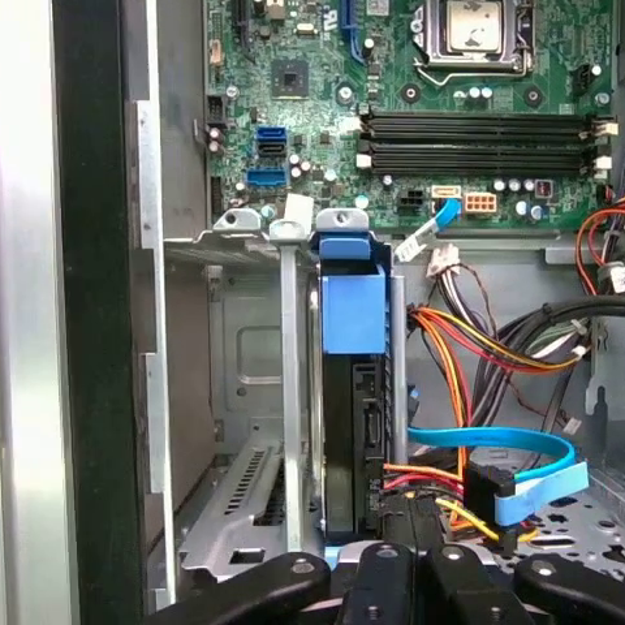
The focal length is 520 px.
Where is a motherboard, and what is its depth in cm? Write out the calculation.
Location: (383, 107)
Edges: (207, 115), (608, 115)
Span in pixels = 608 - 207 = 401 px
True span: about 24.6 cm
Depth = focal length * true span / span in pixels = 520 * 24.6 / 401 = 31.9 cm
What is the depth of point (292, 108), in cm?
30.9
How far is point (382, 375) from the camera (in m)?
0.183
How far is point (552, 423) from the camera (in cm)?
31.8
